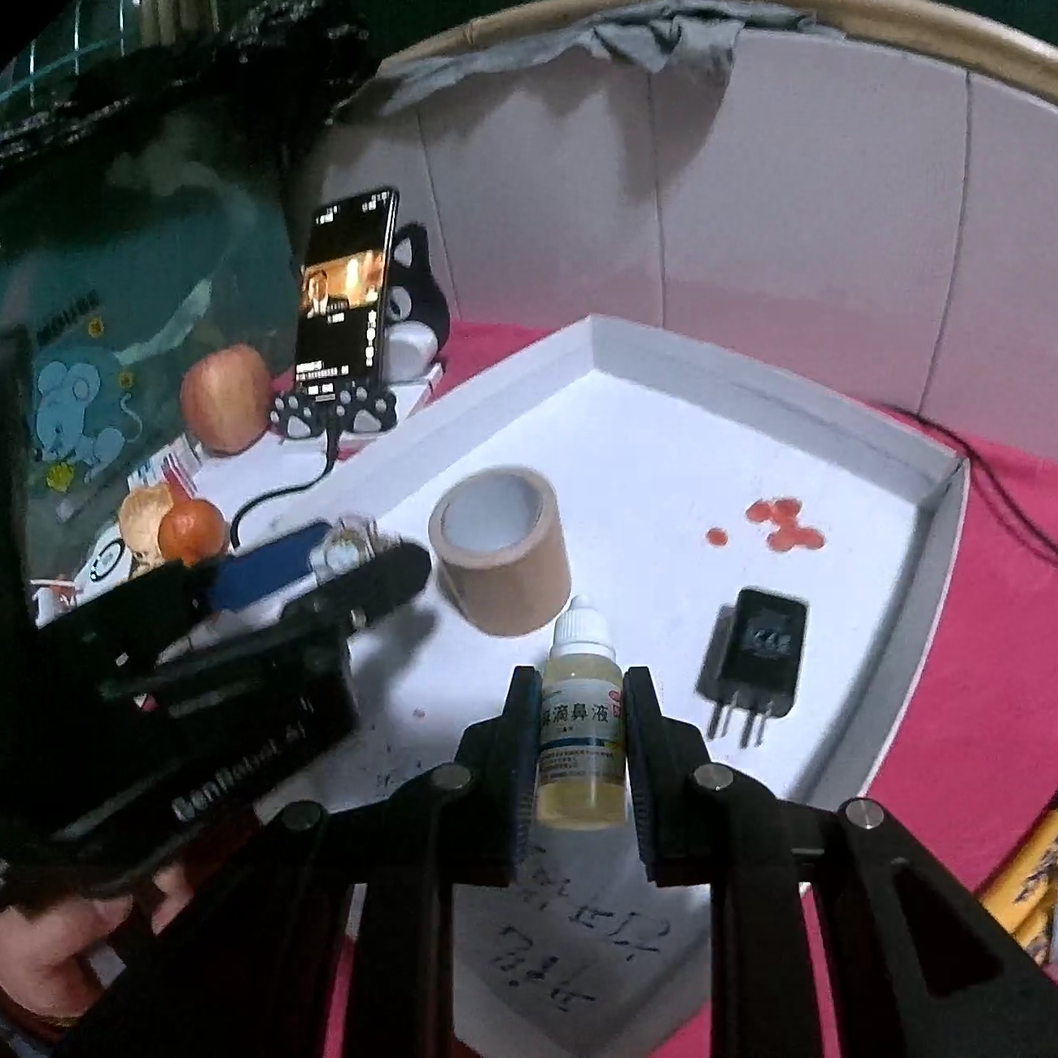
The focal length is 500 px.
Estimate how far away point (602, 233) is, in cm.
30.4
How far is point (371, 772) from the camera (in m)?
0.17
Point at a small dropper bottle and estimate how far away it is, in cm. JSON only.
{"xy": [582, 725], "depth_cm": 10.4}
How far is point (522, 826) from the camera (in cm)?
7.4
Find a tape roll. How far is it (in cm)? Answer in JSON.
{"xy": [504, 562], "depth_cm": 16.7}
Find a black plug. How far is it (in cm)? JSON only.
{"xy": [755, 652], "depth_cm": 16.4}
